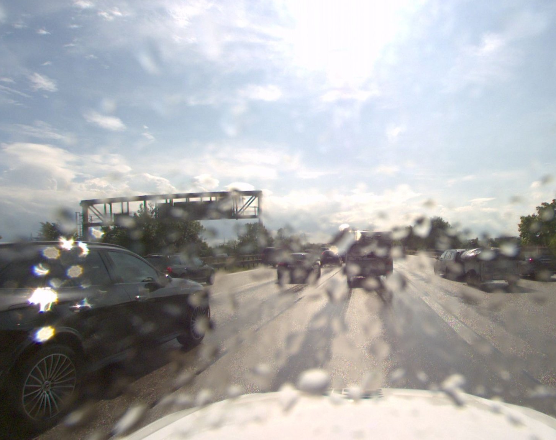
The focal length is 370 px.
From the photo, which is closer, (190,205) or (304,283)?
(304,283)

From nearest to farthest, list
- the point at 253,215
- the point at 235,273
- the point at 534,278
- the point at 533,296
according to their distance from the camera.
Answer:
1. the point at 533,296
2. the point at 534,278
3. the point at 235,273
4. the point at 253,215

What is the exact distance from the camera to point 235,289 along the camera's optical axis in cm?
1528

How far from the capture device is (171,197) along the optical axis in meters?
43.7

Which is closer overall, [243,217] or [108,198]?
[243,217]

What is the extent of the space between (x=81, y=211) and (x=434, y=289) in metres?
43.3

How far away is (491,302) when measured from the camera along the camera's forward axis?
880cm

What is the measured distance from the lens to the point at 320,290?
13.6 meters

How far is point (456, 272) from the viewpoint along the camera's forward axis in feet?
49.4

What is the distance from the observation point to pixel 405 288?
43.4 feet

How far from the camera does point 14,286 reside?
4.45m

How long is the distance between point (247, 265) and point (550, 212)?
3140cm

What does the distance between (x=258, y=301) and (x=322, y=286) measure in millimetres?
4311

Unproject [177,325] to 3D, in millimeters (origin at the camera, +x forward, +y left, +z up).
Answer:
(5806, 1442, -1558)

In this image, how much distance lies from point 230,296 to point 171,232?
57.2 metres

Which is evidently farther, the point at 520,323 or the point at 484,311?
the point at 484,311

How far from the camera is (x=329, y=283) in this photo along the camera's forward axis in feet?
53.6

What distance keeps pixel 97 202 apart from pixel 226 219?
14515mm

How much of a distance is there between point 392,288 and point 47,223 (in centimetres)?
5762

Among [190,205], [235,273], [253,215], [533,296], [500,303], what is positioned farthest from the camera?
[190,205]

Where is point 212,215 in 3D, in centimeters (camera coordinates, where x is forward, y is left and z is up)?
(4247, 681, 33)

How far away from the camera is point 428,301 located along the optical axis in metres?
9.72

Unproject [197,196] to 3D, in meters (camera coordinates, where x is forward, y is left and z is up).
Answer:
(43.04, 8.31, 2.37)
